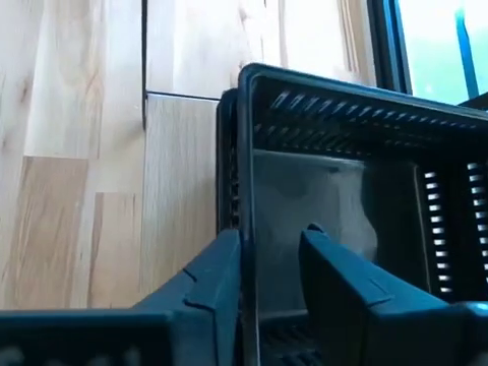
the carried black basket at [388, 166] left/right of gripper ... Right.
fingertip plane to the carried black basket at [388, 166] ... 104 mm.
